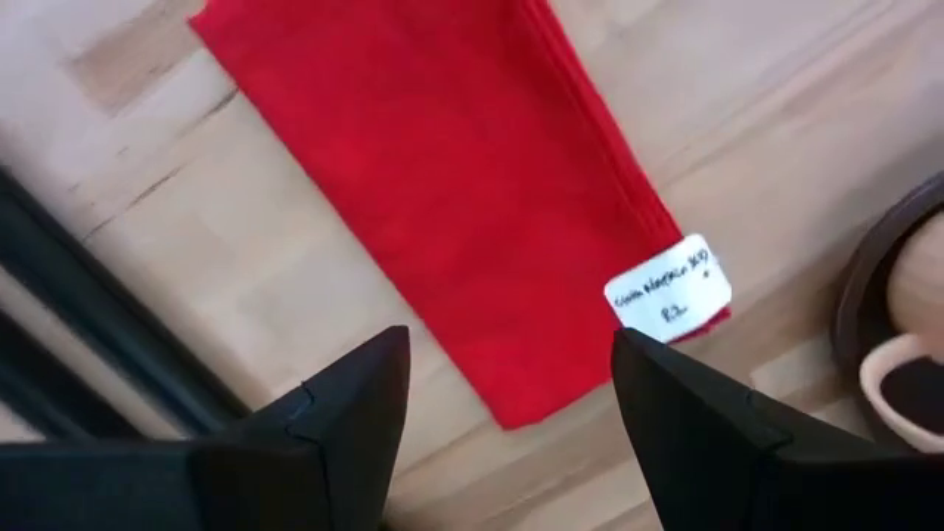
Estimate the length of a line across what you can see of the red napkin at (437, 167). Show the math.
True size ≈ 11.6 cm
Endpoints: (355, 232), (577, 60)
Size in the image = √((577 - 355)² + (232 - 60)²) = 281 px
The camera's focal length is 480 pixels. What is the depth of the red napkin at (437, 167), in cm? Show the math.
Depth = focal length · true size / size in the image = 480 · 11.6 / 281 = 19.8 cm
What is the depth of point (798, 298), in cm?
23.1
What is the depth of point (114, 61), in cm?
18.9
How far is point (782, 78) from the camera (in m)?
0.198
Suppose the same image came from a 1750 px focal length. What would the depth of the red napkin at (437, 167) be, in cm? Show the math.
Depth = focal length · true size / size in the image = 1750 · 11.6 / 281 = 72.2 cm
